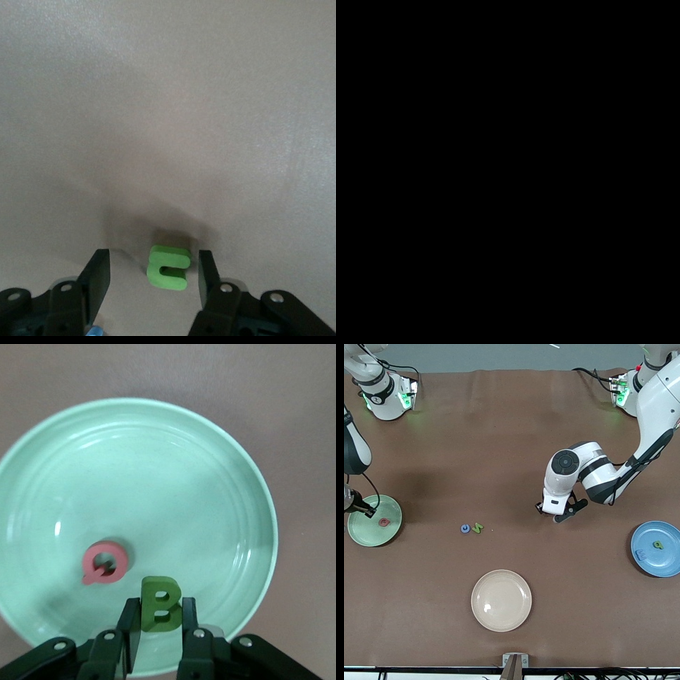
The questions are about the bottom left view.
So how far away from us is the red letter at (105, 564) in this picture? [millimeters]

206 mm

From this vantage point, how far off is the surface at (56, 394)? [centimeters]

18.0 cm

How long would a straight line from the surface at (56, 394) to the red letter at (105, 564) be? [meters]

0.122 m

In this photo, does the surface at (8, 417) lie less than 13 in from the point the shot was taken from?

yes

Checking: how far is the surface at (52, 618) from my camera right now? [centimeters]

20.6 cm

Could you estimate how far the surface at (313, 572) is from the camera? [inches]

8.7 in

